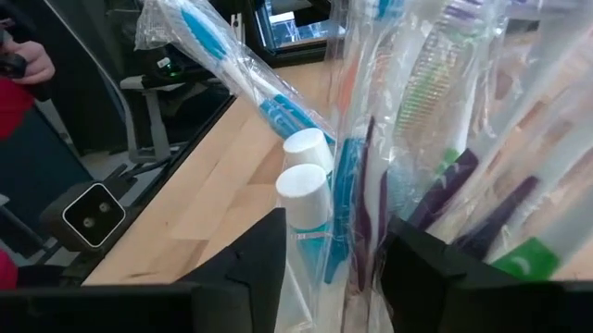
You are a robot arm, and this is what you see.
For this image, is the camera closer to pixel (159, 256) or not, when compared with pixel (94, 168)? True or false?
true
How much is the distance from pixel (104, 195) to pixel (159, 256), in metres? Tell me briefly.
Around 0.08 metres, point to point.
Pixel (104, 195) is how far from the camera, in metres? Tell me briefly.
About 0.26 metres.
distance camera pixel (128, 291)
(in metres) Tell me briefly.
0.03 metres, roughly.
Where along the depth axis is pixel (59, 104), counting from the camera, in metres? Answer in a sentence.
I'd estimate 2.31 metres.
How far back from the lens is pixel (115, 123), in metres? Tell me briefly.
Looks like 2.41 metres.
